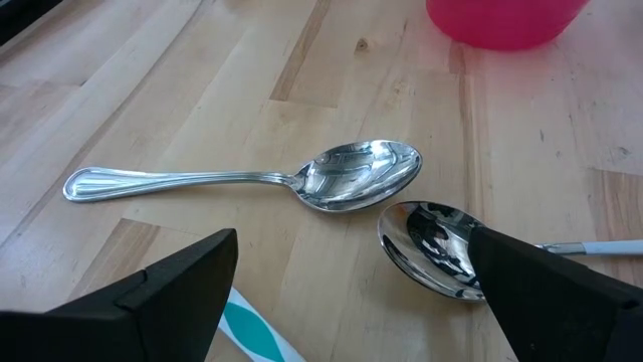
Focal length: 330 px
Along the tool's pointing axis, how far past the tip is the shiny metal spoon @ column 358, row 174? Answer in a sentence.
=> In the gripper's forward direction, the gap from the tips to the shiny metal spoon @ column 358, row 174 measures 1.9 inches.
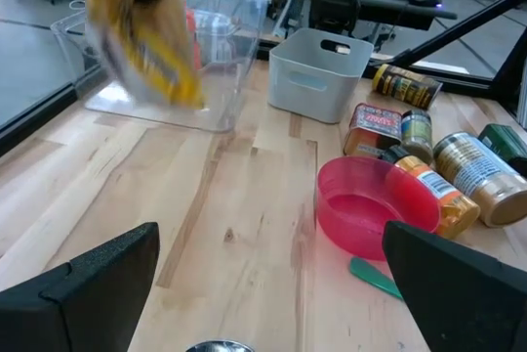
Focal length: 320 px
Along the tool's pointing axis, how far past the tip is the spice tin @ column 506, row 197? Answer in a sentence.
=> In the gripper's forward direction, the gap from the tips to the spice tin @ column 506, row 197 measures 7.7 inches.
